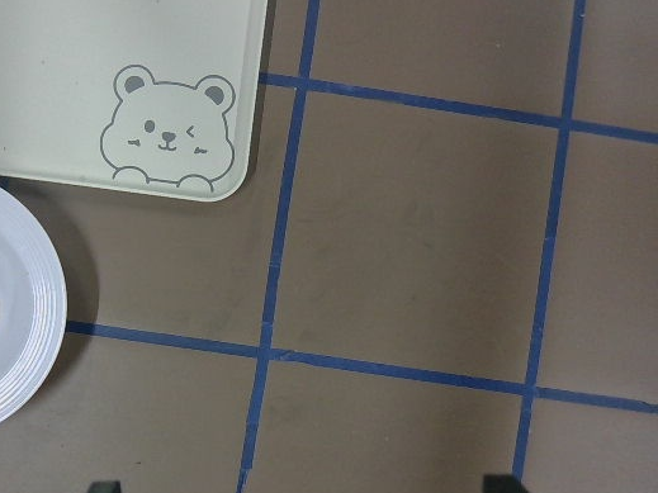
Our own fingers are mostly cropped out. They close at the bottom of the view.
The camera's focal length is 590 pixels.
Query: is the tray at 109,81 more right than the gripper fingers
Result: no
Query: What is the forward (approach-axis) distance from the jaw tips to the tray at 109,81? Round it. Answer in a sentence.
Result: To be level with the tray at 109,81, the gripper must still advance 37 cm.
